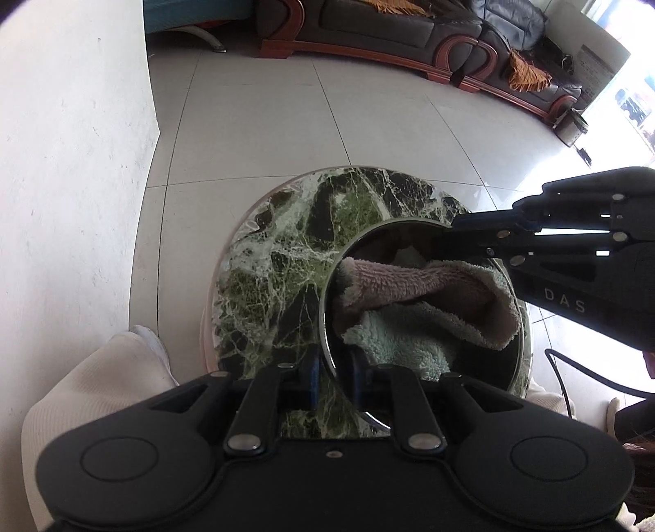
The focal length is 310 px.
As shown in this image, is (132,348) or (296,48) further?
(296,48)

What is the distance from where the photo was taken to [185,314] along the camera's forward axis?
68.0 cm

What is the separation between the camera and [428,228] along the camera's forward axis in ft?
0.613

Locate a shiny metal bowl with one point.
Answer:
[486,365]

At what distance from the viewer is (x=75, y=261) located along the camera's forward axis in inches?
15.24

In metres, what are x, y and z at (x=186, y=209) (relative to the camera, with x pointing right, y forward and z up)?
(-0.434, 0.799, 0.208)

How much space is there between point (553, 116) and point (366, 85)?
179.5 centimetres

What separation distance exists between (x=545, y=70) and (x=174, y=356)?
2914 millimetres

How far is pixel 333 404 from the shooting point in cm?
19.1

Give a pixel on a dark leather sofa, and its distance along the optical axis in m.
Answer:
[389,29], 1.198 m

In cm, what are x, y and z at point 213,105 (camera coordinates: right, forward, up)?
(-49.6, 101.9, 71.5)

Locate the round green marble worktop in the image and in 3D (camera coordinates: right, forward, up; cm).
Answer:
(286, 254), at (-3.7, 23.4, 2.0)

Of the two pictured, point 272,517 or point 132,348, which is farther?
point 132,348

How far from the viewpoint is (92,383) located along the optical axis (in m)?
0.247

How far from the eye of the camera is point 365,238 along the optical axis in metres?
0.177

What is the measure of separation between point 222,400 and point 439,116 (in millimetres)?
1659

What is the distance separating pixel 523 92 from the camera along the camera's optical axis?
5.183 feet

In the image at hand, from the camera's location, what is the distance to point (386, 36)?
1241 mm

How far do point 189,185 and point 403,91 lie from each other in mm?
1220

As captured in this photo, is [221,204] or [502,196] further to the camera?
[502,196]
